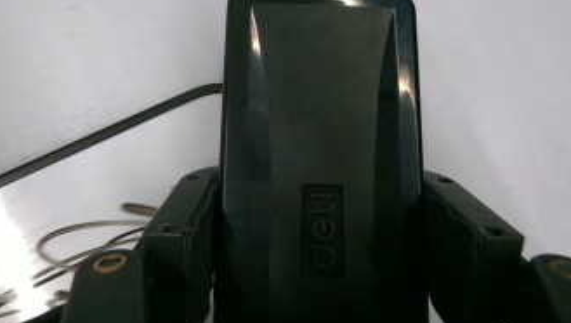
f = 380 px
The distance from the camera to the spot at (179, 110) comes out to 11.8 cm.
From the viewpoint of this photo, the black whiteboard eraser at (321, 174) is 8.0 cm away.
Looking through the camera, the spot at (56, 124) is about 11.2 cm away.
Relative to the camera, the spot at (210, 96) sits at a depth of 12.1 cm.
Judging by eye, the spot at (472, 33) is 15.3 cm from the camera.
